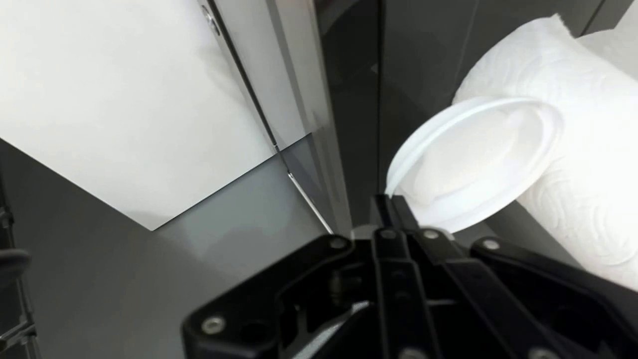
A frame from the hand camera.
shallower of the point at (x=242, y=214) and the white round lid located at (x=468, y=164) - The white round lid located at (x=468, y=164)
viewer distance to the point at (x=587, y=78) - 21 cm
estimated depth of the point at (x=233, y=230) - 68 cm
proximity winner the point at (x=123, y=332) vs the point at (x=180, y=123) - The point at (x=180, y=123)
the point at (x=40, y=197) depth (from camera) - 78 cm
